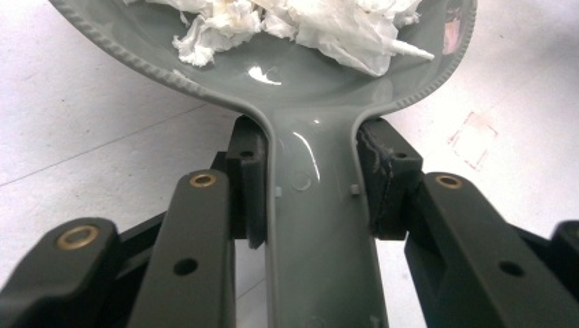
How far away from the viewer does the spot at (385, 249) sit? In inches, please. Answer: 6.0
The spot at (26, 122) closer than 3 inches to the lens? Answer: no
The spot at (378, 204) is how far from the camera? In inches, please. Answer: 3.1
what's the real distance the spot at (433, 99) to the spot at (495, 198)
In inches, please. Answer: 3.0
